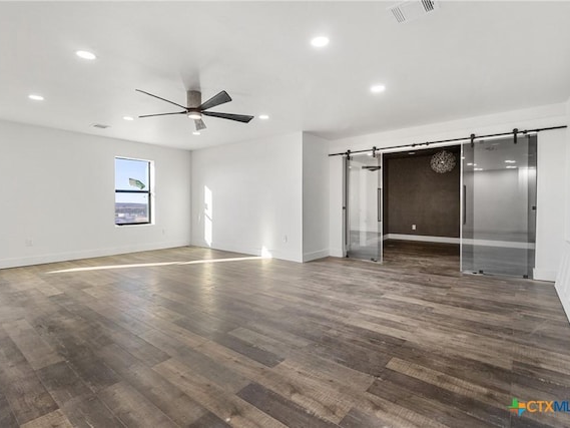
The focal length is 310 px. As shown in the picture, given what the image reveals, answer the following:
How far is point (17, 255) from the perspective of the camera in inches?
212

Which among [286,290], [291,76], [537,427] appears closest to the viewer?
[537,427]

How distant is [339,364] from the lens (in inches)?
89.4

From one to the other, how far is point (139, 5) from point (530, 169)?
5.50 meters

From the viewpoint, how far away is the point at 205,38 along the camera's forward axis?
8.49ft

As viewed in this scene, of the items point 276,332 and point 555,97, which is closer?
point 276,332

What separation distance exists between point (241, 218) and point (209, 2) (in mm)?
5264

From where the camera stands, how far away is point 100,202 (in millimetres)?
6509

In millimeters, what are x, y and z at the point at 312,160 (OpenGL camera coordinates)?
(544, 1086, -6307)

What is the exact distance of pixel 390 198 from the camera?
963cm

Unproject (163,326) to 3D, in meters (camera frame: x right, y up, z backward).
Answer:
(-1.17, -1.08, -2.90)

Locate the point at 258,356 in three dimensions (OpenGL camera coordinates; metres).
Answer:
(-0.20, -1.10, -2.37)

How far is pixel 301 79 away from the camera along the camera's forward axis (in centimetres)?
350

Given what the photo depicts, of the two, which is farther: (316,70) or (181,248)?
(181,248)

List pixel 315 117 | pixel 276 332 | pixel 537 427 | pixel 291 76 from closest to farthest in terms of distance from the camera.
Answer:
pixel 537 427 → pixel 276 332 → pixel 291 76 → pixel 315 117

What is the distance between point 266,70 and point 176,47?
0.94m

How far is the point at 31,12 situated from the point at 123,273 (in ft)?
12.7

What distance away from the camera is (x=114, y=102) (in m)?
4.23

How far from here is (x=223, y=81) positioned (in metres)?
3.50

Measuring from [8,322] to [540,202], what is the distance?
6806mm

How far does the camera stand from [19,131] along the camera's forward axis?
536 cm

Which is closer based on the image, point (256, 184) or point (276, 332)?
point (276, 332)

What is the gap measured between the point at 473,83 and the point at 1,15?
15.0 feet
